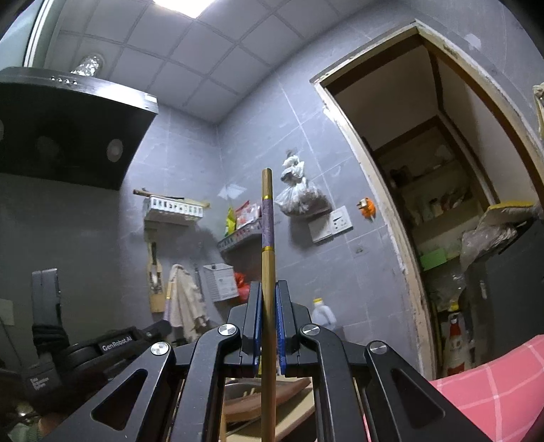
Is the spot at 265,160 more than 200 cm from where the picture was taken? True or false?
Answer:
False
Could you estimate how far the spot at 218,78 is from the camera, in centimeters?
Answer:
Approx. 114.5 cm
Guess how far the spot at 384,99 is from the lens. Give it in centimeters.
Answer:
Approx. 148.0 cm
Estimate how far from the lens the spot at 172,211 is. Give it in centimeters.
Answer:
Approx. 81.4 cm
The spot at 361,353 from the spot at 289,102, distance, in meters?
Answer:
Approx. 1.190 m
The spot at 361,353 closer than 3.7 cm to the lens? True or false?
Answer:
False
